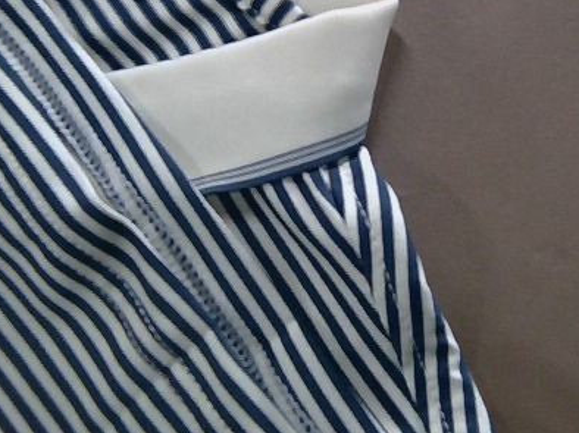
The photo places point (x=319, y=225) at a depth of 175 millimetres.
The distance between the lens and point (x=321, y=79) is 178 millimetres.
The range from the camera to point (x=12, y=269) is 191 millimetres.
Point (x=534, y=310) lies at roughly 177 millimetres from the camera.
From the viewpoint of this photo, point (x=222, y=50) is 185 millimetres away.
